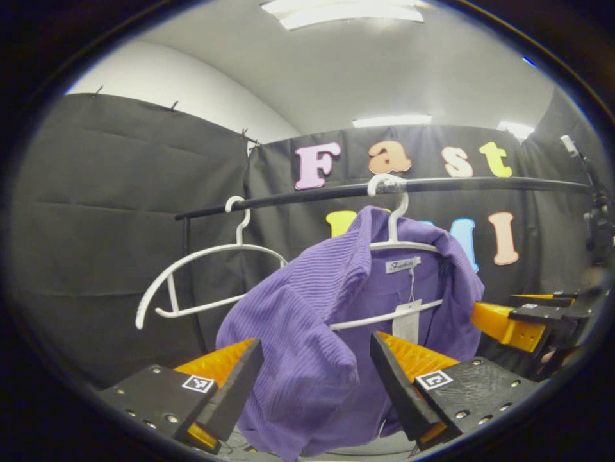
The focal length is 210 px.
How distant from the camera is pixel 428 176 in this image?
3.174 feet

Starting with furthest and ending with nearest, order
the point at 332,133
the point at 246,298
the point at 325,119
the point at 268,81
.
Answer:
the point at 325,119 → the point at 268,81 → the point at 332,133 → the point at 246,298

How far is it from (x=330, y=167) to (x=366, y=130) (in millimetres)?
414

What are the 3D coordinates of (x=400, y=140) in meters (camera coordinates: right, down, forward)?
(0.580, -0.650, 1.078)

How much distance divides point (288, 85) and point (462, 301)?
9.530ft

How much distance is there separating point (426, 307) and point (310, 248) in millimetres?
208

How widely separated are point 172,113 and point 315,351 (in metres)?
1.509

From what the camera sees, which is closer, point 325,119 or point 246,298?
point 246,298

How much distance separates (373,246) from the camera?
0.234 meters

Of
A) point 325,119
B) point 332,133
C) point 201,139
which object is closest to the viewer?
point 201,139

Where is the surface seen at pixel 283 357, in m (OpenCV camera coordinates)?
(-0.020, 0.121, 0.142)

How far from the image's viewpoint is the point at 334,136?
1237mm

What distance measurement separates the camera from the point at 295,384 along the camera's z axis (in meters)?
0.111

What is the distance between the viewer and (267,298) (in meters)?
0.183

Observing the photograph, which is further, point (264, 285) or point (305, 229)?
point (305, 229)

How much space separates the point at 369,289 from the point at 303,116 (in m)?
3.299

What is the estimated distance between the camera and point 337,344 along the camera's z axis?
4.19 inches

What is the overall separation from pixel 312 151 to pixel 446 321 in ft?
4.202

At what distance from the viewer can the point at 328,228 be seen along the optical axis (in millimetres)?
1107

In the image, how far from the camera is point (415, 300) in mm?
250

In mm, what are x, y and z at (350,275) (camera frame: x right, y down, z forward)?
(29, 34, 131)

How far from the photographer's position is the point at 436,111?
2.130 meters
